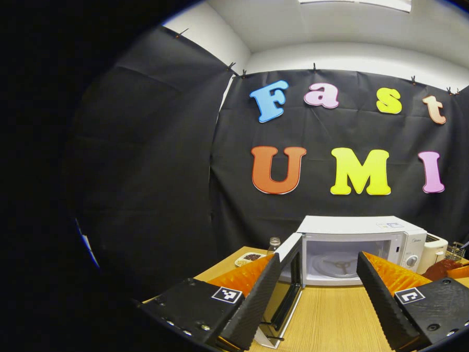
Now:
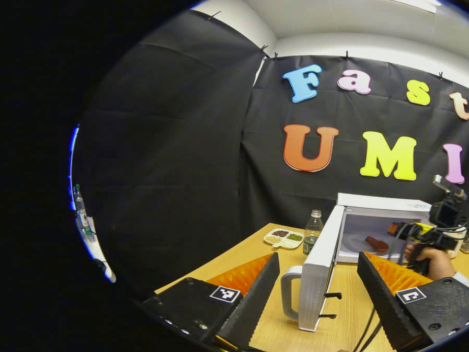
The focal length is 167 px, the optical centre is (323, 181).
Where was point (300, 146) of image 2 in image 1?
[268, 169]
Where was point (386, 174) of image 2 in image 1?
[358, 191]
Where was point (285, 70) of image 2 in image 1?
[252, 89]
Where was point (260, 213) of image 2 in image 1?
[234, 237]
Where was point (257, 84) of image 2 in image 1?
[225, 105]
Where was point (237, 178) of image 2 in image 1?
[209, 202]
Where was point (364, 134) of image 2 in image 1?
[333, 151]
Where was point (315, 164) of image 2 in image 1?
[283, 186]
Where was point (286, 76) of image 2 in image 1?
[253, 94]
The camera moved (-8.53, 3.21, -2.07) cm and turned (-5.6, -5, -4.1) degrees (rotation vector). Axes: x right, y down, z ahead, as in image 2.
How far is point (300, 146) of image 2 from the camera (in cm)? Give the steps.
Match in image 1: (268, 169)
Lens distortion: too large to triangulate
Estimated depth ~ 86.9 cm
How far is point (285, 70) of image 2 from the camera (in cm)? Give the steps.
Match in image 1: (252, 89)
Lens distortion: too large to triangulate
Estimated depth ~ 86.2 cm
